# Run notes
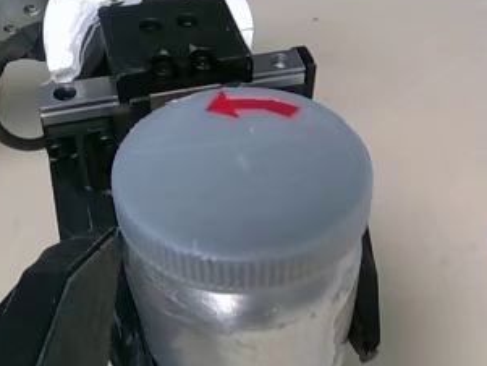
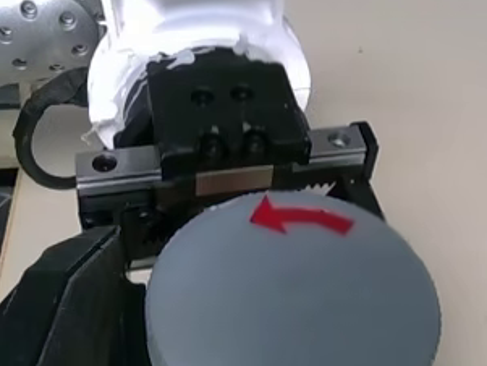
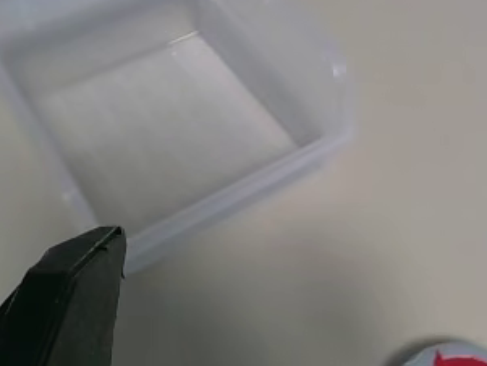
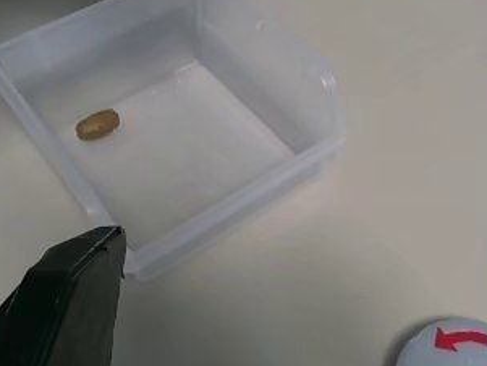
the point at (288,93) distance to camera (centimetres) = 28.2
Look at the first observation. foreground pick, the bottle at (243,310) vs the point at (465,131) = bottle at (243,310)
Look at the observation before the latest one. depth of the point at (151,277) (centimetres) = 22.2
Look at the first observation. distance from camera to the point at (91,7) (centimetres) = 20.0
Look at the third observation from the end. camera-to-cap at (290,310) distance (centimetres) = 10.7
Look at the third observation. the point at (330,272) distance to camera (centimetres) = 22.4
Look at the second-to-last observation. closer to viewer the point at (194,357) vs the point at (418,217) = point at (194,357)
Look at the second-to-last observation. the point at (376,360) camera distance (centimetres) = 20.5
